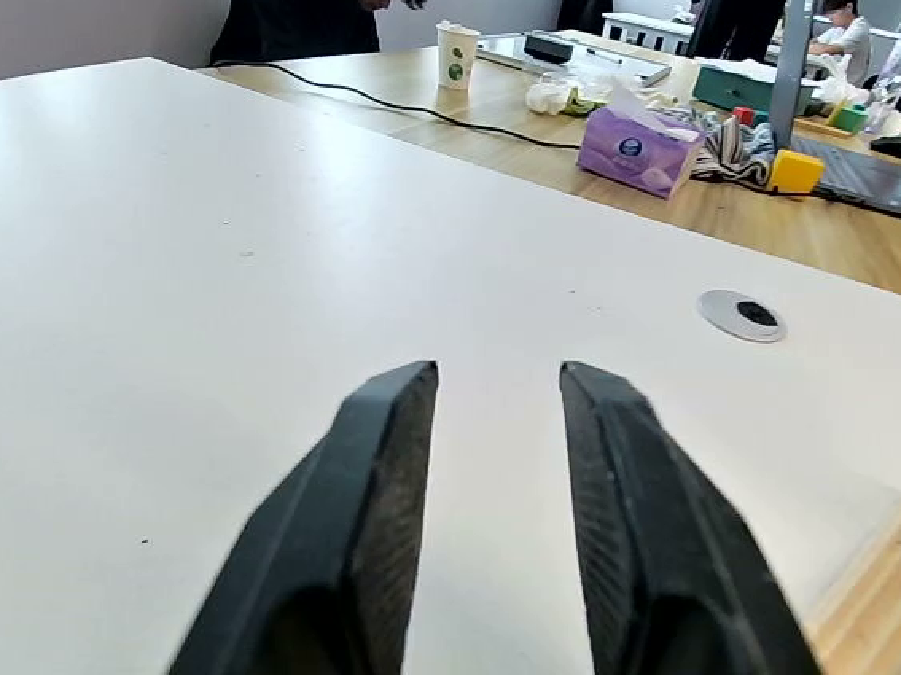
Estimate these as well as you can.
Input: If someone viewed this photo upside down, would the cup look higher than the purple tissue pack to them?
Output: no
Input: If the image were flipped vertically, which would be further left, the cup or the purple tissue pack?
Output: the cup
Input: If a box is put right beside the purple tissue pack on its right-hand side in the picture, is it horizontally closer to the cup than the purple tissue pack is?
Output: no
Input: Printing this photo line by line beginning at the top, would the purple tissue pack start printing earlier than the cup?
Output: no
